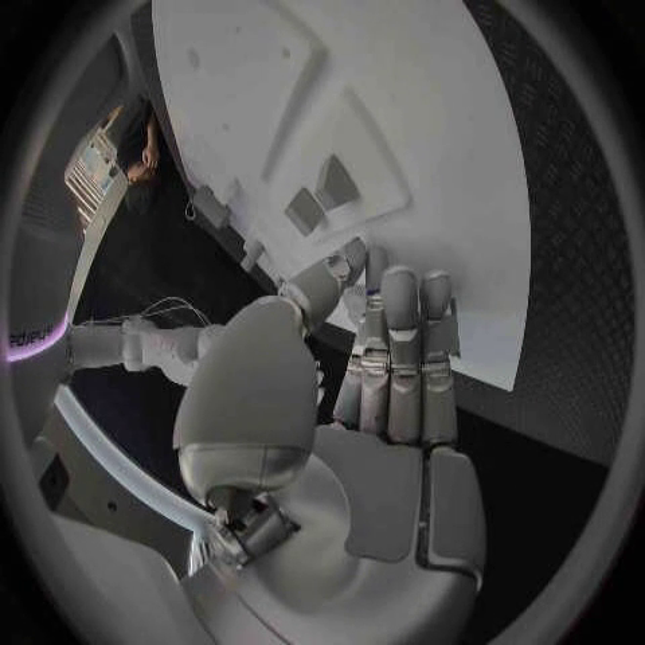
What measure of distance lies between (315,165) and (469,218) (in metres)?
0.081

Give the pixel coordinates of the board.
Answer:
(403, 109)

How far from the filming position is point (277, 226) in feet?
0.572

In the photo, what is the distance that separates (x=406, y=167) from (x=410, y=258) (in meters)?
0.048

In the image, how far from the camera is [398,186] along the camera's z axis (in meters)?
0.068

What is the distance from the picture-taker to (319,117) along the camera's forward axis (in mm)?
64

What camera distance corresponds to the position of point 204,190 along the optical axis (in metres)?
0.199

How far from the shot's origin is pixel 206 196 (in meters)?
0.202

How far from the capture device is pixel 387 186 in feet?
0.234

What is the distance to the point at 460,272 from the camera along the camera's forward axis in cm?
8.4

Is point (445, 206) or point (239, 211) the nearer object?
point (445, 206)

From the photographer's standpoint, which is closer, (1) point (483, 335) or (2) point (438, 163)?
(2) point (438, 163)

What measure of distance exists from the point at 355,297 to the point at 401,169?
0.335 feet

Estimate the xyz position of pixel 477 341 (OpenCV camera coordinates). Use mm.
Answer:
(112, 11, 106)

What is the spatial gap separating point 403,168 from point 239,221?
0.245m

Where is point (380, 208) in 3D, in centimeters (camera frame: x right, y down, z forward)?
(2.8, -4.6, 8.3)

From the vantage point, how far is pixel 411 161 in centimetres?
6.1

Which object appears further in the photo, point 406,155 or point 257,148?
point 257,148
